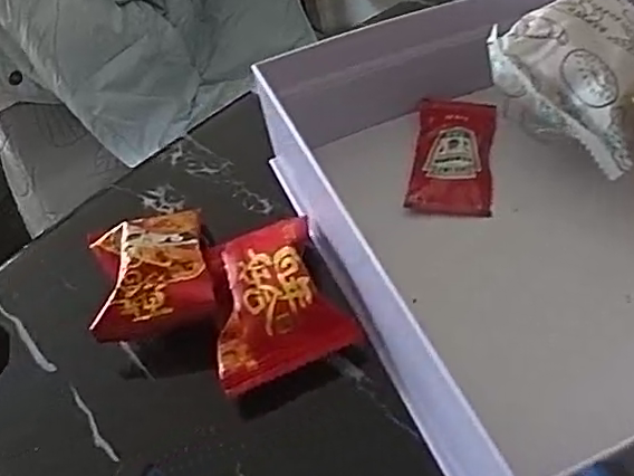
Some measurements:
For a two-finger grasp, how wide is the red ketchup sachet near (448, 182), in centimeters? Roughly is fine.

3 cm

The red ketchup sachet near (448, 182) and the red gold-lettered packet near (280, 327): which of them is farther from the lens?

the red ketchup sachet

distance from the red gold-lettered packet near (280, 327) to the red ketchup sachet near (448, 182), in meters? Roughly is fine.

0.10 m

